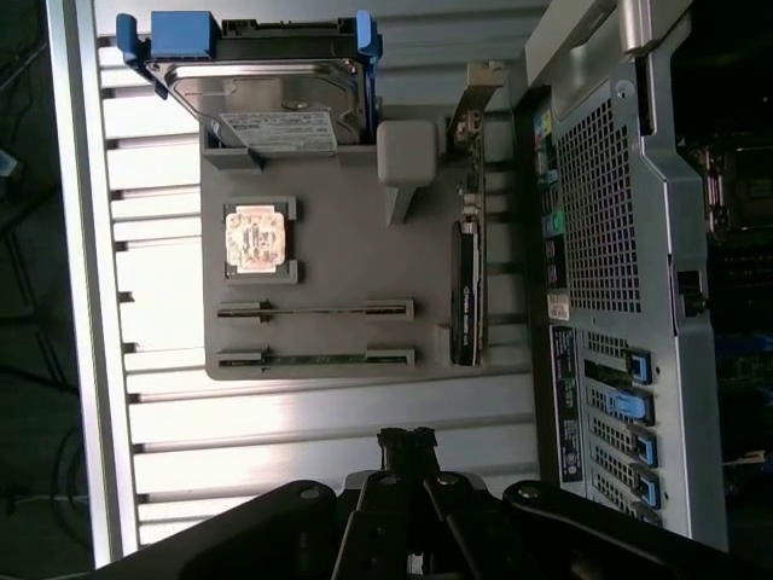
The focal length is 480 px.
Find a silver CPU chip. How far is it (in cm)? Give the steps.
Pixel: (256, 238)
Edge pixels: (255, 206), (255, 272)
Size in pixels = 272 − 206 = 66 px
Physical size ≈ 4.9 cm
Distance from the camera = focal length × physical size ÷ size in pixels = 480 × 4.9 ÷ 66 = 35.6 cm
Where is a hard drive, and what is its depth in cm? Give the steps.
Pixel: (285, 87)
Edge pixels: (152, 83), (373, 83)
Size in pixels = 373 − 152 = 221 px
Physical size ≈ 10.9 cm
Distance from the camera = focal length × physical size ÷ size in pixels = 480 × 10.9 ÷ 221 = 23.7 cm
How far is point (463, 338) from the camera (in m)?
0.29
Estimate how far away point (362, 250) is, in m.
0.36
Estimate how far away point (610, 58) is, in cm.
24.1
